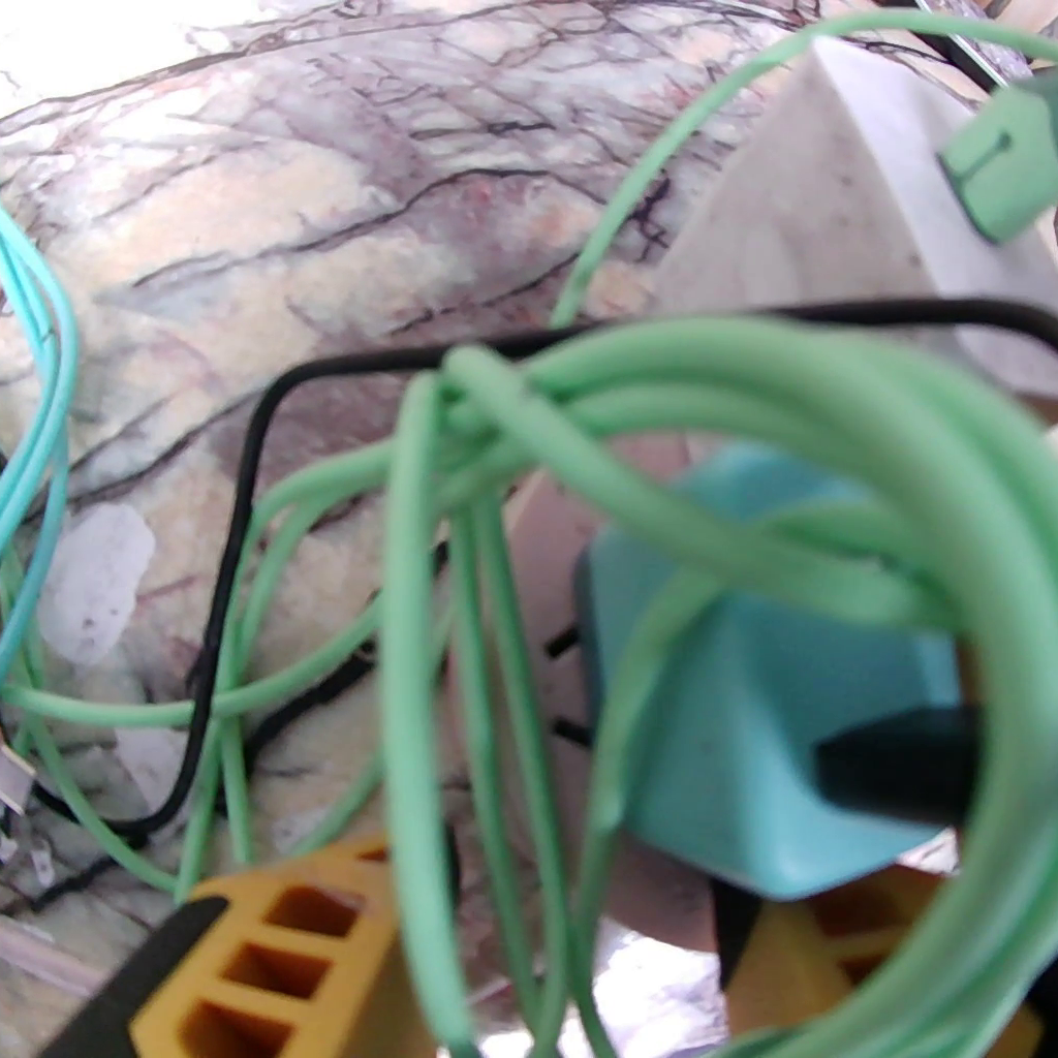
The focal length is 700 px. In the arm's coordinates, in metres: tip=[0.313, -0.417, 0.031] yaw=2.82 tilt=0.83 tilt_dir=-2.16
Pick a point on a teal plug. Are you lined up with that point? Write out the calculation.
Teal plug: pixel (730, 714)
Spot straight below the gripper: (555, 828)
Offset right in the image ~ 0.001 m
Offset up in the image ~ 0.015 m
Image right, in the arm's axes = (cos(yaw), sin(yaw)) = (cos(2.82), sin(2.82)) = (-0.949, 0.316)
Image up, in the arm's axes = (-sin(yaw), cos(yaw)) = (-0.316, -0.949)
Move = offset right * image right + offset up * image up = 0.001 * (-0.949, 0.316) + 0.015 * (-0.316, -0.949) = (-0.006, -0.014) m
Target = tip + move = (0.313, -0.417) + (-0.006, -0.014) = (0.307, -0.431) m
Distance to move = sqrt((-0.006)**2 + (-0.014)**2) = 0.015 m
Lined up (within 0.02 m)? 0.015 < 0.02, so yes
